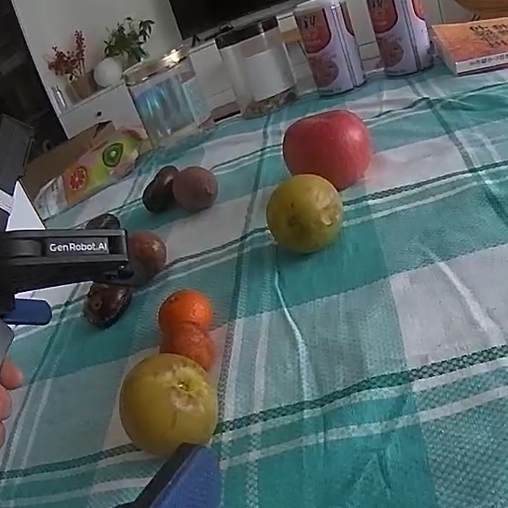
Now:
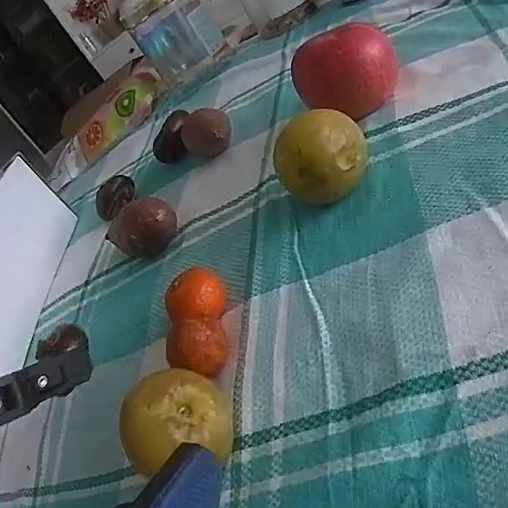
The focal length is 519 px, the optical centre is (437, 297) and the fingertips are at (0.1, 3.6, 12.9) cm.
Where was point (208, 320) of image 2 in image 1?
[201, 327]
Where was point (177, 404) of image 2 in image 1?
[178, 379]
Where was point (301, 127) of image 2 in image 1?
[295, 185]
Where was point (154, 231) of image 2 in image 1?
[148, 258]
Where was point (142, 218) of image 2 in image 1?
[140, 244]
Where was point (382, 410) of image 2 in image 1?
[350, 399]
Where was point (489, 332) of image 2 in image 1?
[438, 346]
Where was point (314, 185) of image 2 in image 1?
[300, 235]
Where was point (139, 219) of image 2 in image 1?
[137, 245]
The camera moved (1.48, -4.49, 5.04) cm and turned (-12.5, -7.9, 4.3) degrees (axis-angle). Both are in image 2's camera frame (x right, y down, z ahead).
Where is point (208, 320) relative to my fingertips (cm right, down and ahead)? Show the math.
Same point in image 1: (201, 327)
Lens distortion: significant, but it mostly cancels in the depth
Without the rotation = (201, 327) rotated by (12.5, 7.9, -4.3) degrees = (280, 229)
Disparity in y = 229 - 320 = -91 px
Pixels from centre = 229 - 297 = -68 px
Depth = (focal length · move down - pixels from centre · move ahead) / disparity = (519 · (-4.49) - (-68) · 5.04) / (-91) = (-2330.31 - (-342.72)) / (-91) = -1987.59 / (-91) = 21.8 cm
Right of the camera ≈ -10.4 cm
Down from the camera ≈ 1.0 cm
Offset = (right, down, depth) - fingertips = (-10.4, 1.0, 21.8) - (0.1, 3.6, 12.9) = (-10.5, -2.6, 8.9) cm
Between the fingers? no
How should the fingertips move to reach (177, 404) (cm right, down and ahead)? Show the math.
Same point in image 1: (178, 379)
Lens distortion: significant, but it mostly cancels in the depth
Without the rotation = (178, 379) rotated by (12.5, 7.9, -4.3) degrees = (267, 279)
Disparity in y = 279 - 404 = -125 px
Pixels from centre = 279 - 297 = -18 px
Depth = (focal length · move down - pixels from centre · move ahead) / disparity = (519 · (-4.49) - (-18) · 5.04) / (-125) = (-2330.31 - (-90.72)) / (-125) = -2239.59 / (-125) = 17.9 cm
Right of the camera ≈ -10.0 cm
Down from the camera ≈ 4.1 cm
Offset = (right, down, depth) - fingertips = (-10.0, 4.1, 17.9) - (0.1, 3.6, 12.9) = (-10.1, 0.5, 5.0) cm
Between the fingers? no
